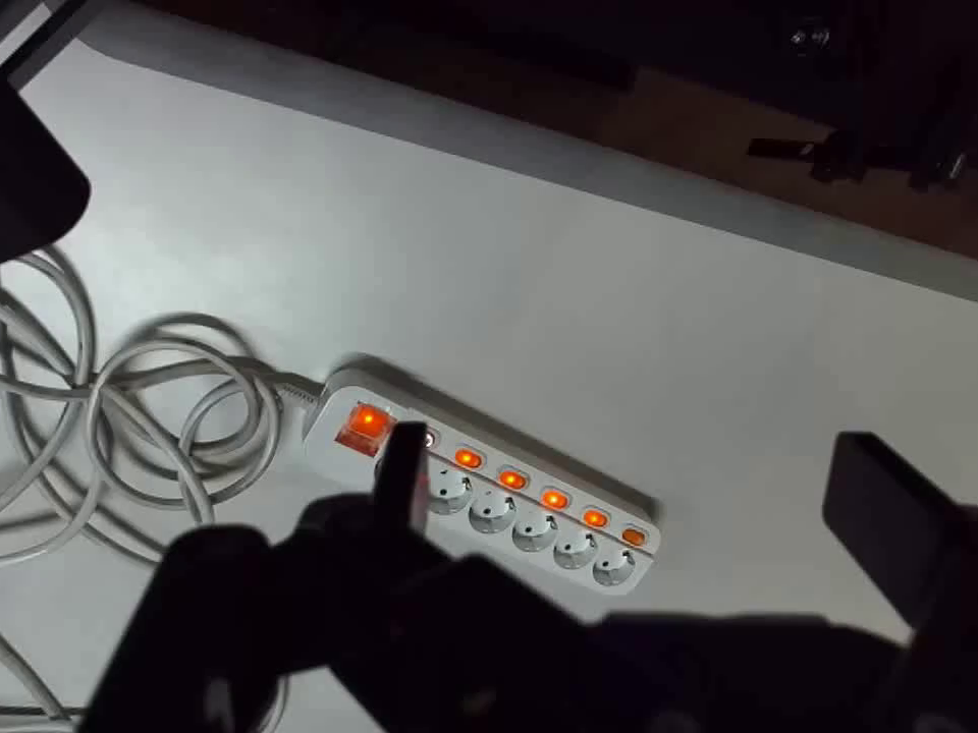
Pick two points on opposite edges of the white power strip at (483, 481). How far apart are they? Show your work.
Real span ≈ 8.6 cm
Edge pixels: (460, 534), (504, 436)
Span in the image = sqrt((504 - 460)^2 + (534 - 436)^2) = 107 px
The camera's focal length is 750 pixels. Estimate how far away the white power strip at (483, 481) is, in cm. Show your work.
Distance from the camera = focal length * real span / span in the image = 750 * 8.6 / 107 = 60.3 cm
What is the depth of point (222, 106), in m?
0.477
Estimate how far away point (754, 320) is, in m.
0.621
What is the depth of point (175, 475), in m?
0.562
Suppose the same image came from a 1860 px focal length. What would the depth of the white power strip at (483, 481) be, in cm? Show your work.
Distance from the camera = focal length * real span / span in the image = 1860 * 8.6 / 107 = 149.5 cm
